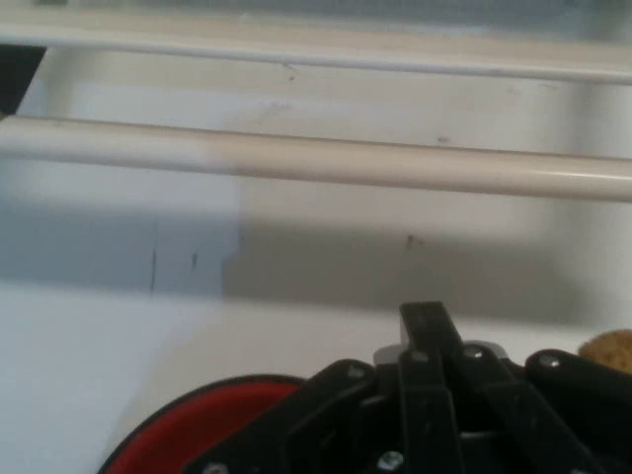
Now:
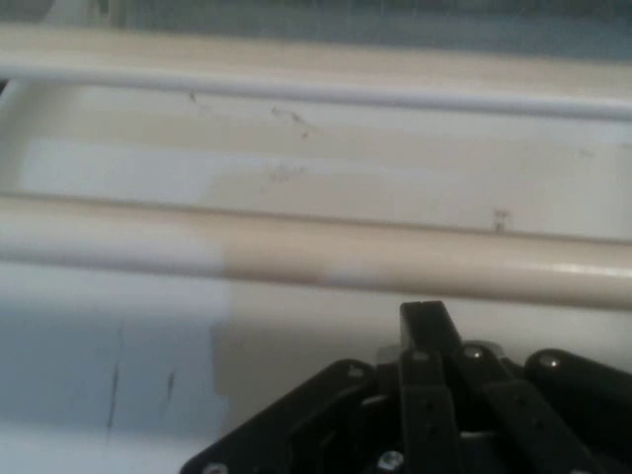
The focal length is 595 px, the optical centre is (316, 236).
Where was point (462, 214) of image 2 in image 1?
[413, 140]
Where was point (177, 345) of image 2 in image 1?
[198, 235]
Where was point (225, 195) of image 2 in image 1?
[231, 125]
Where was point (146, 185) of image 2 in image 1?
[170, 117]
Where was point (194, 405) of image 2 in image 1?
[211, 275]
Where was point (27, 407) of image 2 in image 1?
[93, 276]
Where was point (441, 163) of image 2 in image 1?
[400, 100]
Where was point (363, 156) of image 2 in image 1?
[339, 94]
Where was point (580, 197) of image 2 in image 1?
[504, 126]
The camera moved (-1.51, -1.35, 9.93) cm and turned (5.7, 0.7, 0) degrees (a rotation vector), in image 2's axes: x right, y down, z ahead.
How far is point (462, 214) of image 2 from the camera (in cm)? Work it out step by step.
Same point in image 1: (413, 140)
Lens distortion: small
Corrected for the turn = (413, 140) rotated by (-5.7, -0.7, 0) degrees = (405, 200)
Parallax in x = 405 - 462 = -57 px
Pixels from centre = 405 - 316 = 89 px
Depth = (focal length * move right - pixels from centre * move ahead) / parallax = (595 * (-1.51) - 89 * 9.93) / (-57) = (-898.45 - 883.77) / (-57) = -1782.22 / (-57) = 31.3 cm
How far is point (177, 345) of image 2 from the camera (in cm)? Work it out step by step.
Same point in image 1: (198, 235)
Lens distortion: small
Corrected for the turn = (198, 235) rotated by (-5.7, -0.7, 0) degrees = (190, 294)
Parallax in y = 294 - 345 = -51 px
Pixels from centre = 294 - 236 = 58 px
Depth = (focal length * move down - pixels from centre * move ahead) / parallax = (595 * (-1.35) - 58 * 9.93) / (-51) = (-803.25 - 575.94) / (-51) = -1379.19 / (-51) = 27.0 cm
